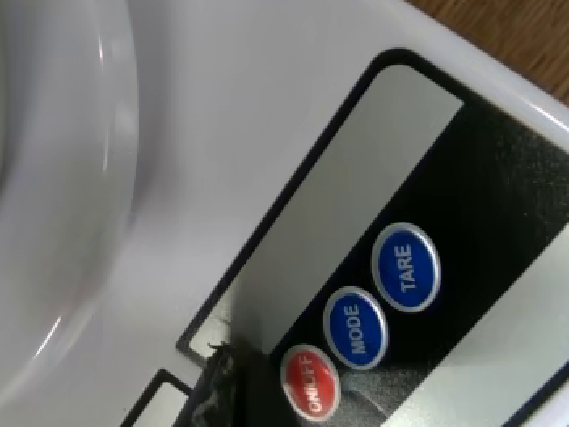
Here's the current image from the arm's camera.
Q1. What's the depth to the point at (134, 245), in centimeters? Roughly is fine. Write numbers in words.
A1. Ten centimetres.

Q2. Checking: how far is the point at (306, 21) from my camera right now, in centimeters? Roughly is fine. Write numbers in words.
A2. Eight centimetres.

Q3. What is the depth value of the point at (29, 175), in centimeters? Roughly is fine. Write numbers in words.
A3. Nine centimetres.

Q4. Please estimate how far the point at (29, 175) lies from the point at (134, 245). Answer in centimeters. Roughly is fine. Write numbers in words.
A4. Two centimetres.

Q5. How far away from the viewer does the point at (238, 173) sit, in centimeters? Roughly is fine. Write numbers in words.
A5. Nine centimetres.

